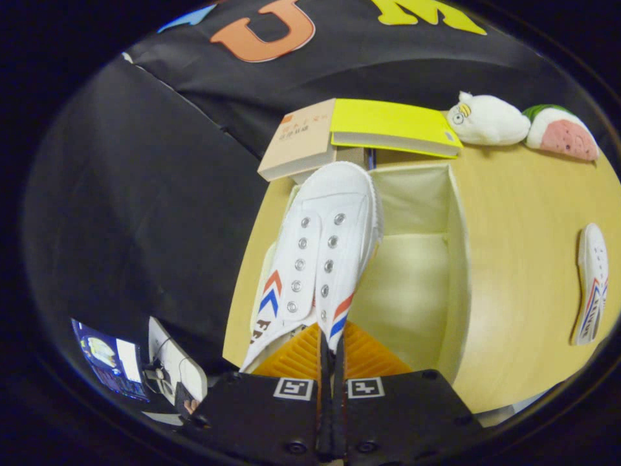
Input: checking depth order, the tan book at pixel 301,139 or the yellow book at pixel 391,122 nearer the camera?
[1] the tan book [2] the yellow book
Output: [2] the yellow book
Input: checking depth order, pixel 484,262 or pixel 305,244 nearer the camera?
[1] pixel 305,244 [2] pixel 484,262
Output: [1] pixel 305,244
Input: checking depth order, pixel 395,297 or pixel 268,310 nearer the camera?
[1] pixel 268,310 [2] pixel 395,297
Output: [1] pixel 268,310
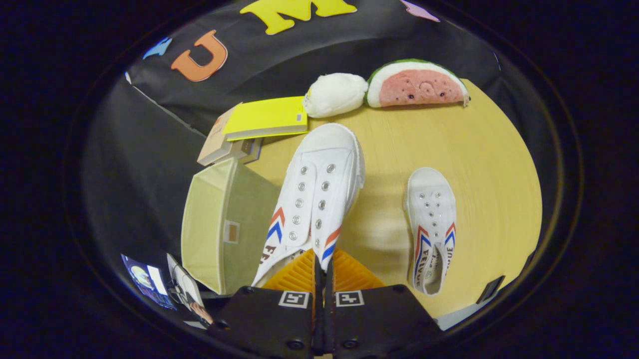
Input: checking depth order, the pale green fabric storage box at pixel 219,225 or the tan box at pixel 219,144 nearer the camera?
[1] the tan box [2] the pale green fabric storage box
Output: [2] the pale green fabric storage box
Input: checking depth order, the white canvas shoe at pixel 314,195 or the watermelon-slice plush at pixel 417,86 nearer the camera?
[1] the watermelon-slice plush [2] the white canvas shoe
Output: [2] the white canvas shoe
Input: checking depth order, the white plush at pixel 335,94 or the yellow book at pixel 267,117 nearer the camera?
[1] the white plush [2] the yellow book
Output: [1] the white plush
